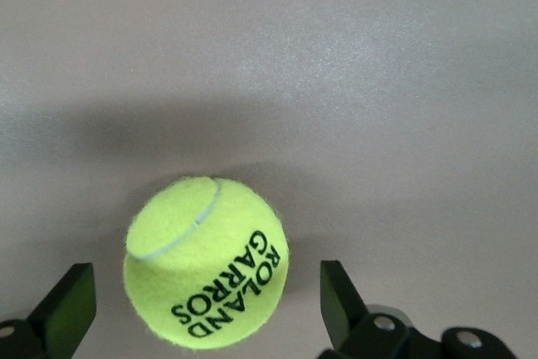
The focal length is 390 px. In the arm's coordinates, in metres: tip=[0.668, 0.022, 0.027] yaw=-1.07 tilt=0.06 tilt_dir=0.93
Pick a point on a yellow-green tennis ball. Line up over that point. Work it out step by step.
Yellow-green tennis ball: pixel (206, 262)
Going straight down, the gripper lands at: (207, 269)
Error right in the picture ≈ 0.002 m
Error up in the picture ≈ 0.016 m
Picture right, in the arm's axes = (cos(yaw), sin(yaw)) = (cos(-1.07), sin(-1.07)) = (0.480, -0.877)
Picture up, in the arm's axes = (-sin(yaw), cos(yaw)) = (0.877, 0.480)
Move = error right × picture right + error up × picture up = 0.002 × (0.480, -0.877) + 0.016 × (0.877, 0.480) = (0.015, 0.006) m
Goal = tip + move = (0.668, 0.022) + (0.015, 0.006) = (0.683, 0.028) m
Length of the move = √(0.015² + 0.006²) = 0.016 m
Already lined up (within 0.02 m)? 0.016 < 0.02, so yes
